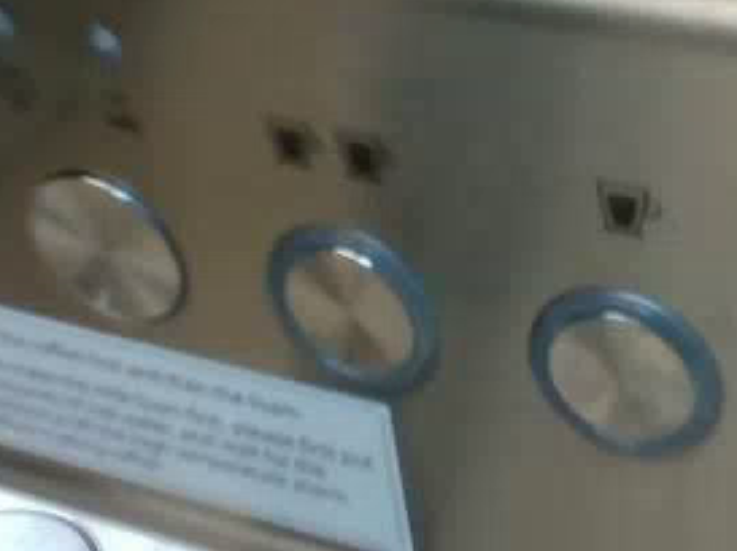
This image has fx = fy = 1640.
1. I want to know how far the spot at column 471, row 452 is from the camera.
It's roughly 17.8 cm from the lens.
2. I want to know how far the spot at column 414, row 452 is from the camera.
It's roughly 18.2 cm from the lens.
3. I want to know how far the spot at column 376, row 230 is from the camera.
It's roughly 16.5 cm from the lens.
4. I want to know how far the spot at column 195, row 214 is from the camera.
It's roughly 17.5 cm from the lens.
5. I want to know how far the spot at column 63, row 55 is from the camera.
It's roughly 17.0 cm from the lens.
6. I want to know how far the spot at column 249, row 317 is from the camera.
It's roughly 18.1 cm from the lens.
